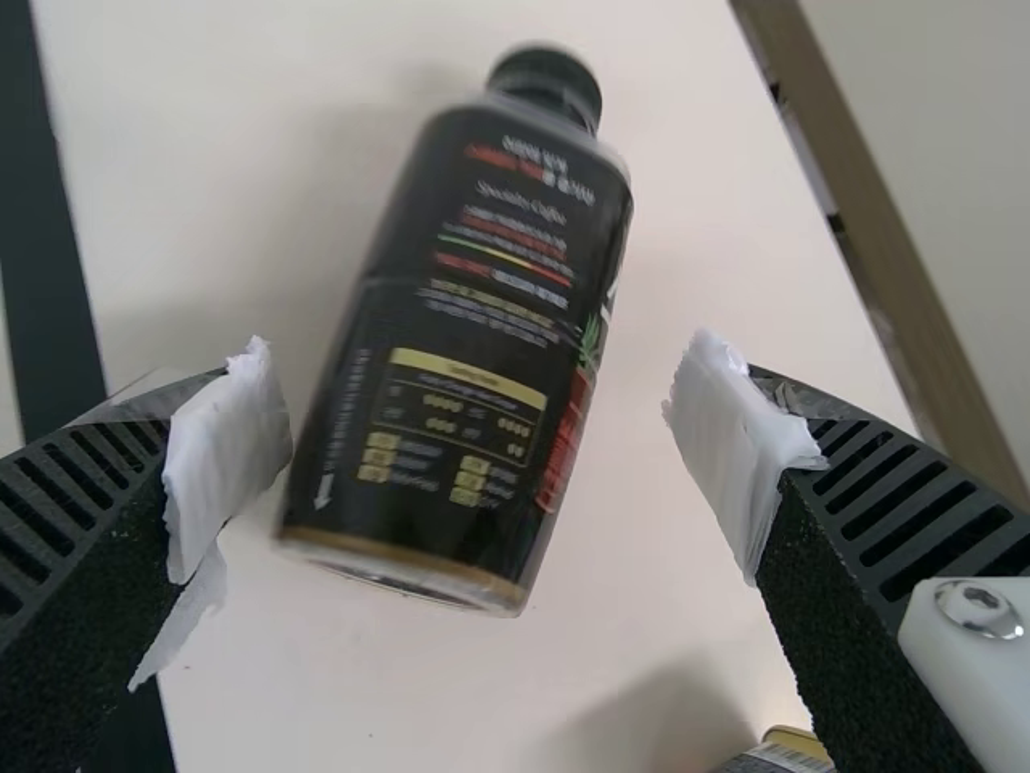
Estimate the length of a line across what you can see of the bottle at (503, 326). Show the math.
True size ≈ 5.5 cm
Endpoints: (359, 282), (600, 357)
Size in pixels = sqrt((600 - 359)^2 + (357 - 282)^2) = 252 px
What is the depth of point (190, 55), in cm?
20.6
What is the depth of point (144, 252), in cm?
18.4
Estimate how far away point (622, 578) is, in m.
0.211
